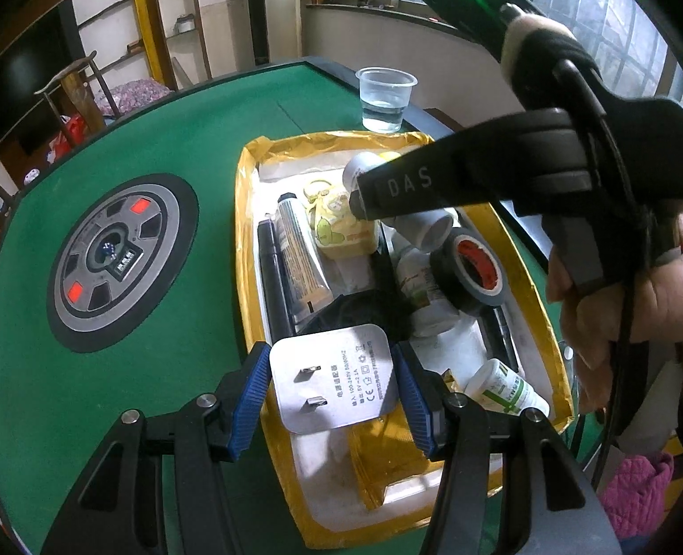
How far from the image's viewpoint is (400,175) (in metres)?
0.074

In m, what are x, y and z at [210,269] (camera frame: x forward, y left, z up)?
(0.201, 0.105, 0.007)

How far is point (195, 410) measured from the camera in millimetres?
67

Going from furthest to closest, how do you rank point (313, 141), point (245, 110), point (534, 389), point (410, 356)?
point (245, 110) → point (313, 141) → point (534, 389) → point (410, 356)

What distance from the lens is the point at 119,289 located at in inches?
7.27

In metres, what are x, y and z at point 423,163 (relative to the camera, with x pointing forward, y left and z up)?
(0.066, -0.022, 0.030)

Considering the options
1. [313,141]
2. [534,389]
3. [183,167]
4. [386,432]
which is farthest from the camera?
[183,167]

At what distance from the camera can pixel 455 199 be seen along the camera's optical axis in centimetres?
6.3

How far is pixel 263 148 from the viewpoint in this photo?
0.211 metres

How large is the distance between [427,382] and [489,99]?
99.7 centimetres

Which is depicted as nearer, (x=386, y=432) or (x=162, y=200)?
(x=386, y=432)

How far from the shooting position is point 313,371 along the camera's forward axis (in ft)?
0.321

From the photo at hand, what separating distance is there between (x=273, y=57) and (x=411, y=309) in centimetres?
175.1

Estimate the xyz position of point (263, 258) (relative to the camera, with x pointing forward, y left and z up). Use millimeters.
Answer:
(188, 55, 14)

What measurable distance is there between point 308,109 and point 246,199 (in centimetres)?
23.9

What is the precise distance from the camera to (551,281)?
81 millimetres

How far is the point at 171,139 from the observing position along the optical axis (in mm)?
307

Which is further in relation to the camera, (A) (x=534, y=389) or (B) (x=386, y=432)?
(A) (x=534, y=389)

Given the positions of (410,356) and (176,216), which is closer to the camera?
(410,356)

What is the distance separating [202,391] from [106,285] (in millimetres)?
148

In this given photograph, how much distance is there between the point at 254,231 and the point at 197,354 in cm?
9.8

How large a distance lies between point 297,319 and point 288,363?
74mm

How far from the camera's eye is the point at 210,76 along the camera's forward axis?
1289 millimetres
